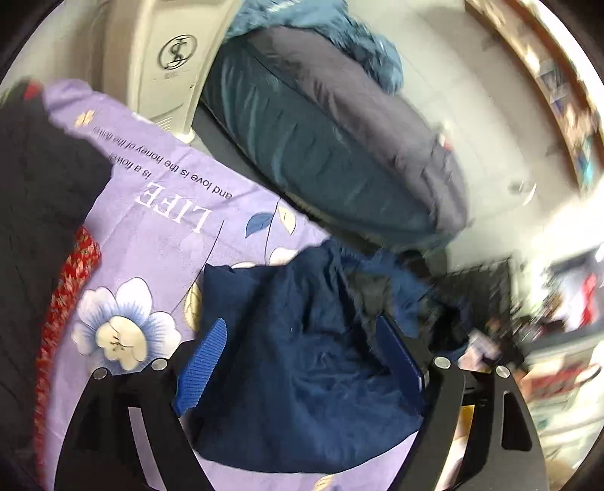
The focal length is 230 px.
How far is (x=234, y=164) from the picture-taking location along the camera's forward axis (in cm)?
112.5

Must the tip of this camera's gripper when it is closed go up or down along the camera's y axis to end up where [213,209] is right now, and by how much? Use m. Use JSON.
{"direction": "up", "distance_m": 0.097}

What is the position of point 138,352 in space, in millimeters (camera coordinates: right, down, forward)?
(-198, 122, 209)

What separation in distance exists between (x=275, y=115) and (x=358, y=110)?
0.375 meters

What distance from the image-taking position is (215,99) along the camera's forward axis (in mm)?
993

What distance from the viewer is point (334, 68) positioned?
0.697 metres

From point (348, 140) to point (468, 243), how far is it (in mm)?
1217

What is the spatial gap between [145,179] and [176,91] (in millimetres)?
674

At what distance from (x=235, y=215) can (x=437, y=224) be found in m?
0.707

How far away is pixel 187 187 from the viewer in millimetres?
295

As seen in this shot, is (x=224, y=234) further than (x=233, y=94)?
No

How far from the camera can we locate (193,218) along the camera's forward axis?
0.291m

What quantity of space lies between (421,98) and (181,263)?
1.470m

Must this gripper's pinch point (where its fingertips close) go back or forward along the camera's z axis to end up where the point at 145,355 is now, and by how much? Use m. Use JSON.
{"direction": "forward", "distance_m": 0.082}

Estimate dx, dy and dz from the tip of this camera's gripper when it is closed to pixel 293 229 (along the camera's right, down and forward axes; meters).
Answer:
(-0.013, -0.073, 0.254)

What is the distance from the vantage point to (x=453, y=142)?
41.26 inches

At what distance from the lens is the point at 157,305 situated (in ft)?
0.788

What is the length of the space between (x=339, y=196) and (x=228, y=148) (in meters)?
0.681

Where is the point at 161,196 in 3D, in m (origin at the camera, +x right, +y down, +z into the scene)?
(-0.194, -0.078, 0.270)

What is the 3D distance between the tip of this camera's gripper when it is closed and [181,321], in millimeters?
200

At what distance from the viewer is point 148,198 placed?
259 mm

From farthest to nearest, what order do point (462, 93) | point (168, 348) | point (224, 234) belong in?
point (462, 93), point (224, 234), point (168, 348)

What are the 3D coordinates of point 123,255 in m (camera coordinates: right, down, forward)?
(-0.223, 0.004, 0.226)

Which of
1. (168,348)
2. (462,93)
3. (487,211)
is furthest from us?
(487,211)

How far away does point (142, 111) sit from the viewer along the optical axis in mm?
562

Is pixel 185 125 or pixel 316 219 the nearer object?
pixel 185 125
